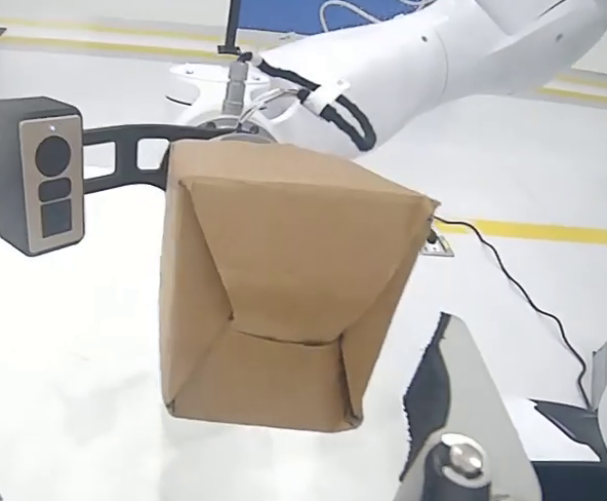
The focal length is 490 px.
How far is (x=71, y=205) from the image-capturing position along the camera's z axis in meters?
0.217

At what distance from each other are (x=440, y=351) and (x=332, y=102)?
182 millimetres

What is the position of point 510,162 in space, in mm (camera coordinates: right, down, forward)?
(942, -399, 2550)

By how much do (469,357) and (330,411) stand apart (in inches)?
2.80

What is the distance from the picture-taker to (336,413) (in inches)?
6.85

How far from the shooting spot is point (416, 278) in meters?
1.690

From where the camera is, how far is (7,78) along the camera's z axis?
2.191m

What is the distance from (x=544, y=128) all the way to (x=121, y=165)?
3.106 m

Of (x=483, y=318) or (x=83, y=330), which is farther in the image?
(x=483, y=318)

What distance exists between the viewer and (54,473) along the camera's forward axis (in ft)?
1.058

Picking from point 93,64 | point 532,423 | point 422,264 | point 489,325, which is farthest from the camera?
point 93,64

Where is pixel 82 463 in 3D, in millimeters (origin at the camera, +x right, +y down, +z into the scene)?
(-165, 162, 336)

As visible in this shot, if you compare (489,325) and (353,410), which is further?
(489,325)

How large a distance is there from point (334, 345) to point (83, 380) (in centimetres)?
30.9

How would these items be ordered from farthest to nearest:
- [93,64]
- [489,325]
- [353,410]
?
[93,64] → [489,325] → [353,410]

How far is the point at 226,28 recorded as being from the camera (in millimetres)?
2959

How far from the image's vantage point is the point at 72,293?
1.537ft

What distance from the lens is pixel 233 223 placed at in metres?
0.138

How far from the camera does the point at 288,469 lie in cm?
38.9

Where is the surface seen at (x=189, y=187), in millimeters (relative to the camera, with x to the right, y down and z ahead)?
(-31, -17, 133)

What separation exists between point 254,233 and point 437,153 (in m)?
2.452

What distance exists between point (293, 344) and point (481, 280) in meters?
1.698
